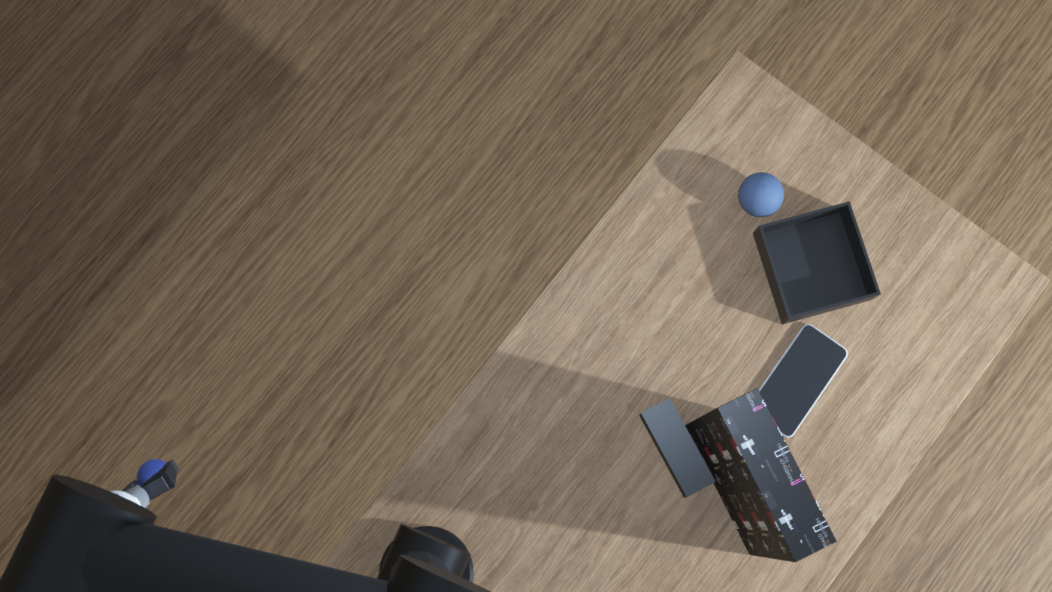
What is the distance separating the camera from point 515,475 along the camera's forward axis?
1.695m

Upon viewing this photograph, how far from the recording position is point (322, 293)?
2.688 metres

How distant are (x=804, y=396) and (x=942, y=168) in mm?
1270

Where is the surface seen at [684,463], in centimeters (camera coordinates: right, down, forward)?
(22.5, 23.8, 166.9)

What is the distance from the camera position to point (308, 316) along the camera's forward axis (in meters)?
2.678

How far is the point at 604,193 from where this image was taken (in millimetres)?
2737

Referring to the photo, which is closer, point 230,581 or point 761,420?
point 230,581

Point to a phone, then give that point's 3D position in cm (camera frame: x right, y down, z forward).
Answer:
(801, 377), at (40.2, 11.9, 171.6)

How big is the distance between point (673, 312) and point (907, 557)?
1.188m

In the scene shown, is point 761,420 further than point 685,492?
No

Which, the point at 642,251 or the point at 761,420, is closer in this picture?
the point at 761,420

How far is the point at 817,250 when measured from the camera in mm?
1757

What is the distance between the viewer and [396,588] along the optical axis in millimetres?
959

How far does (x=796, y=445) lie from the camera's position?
1.706 metres

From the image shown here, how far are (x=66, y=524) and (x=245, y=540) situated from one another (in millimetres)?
1618

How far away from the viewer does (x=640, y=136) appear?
2.764 metres

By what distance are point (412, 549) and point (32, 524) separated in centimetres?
54.8

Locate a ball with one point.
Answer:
(760, 194)

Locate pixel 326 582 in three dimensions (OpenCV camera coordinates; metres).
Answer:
(-0.167, 0.240, 0.982)
